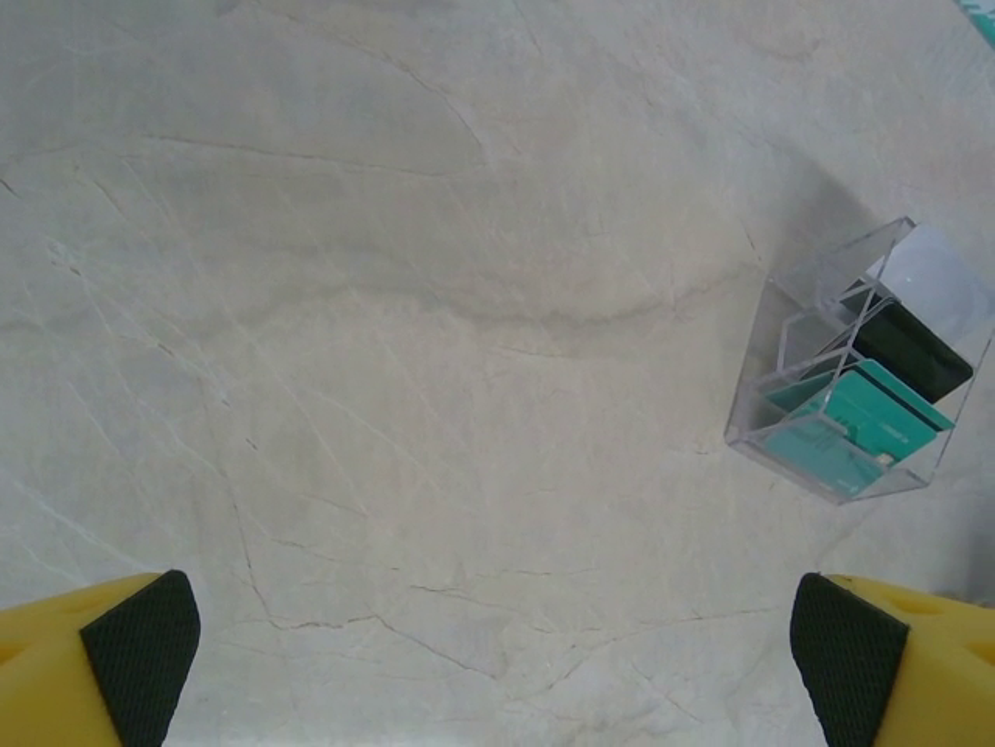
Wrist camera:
Q1. how much further forward from fingertips to the credit cards at x=855, y=422
A1. Roughly 19.3 cm.

Q2. How far do I shift left or right to line up with the credit cards at x=855, y=422?
A2. Right 18.3 cm.

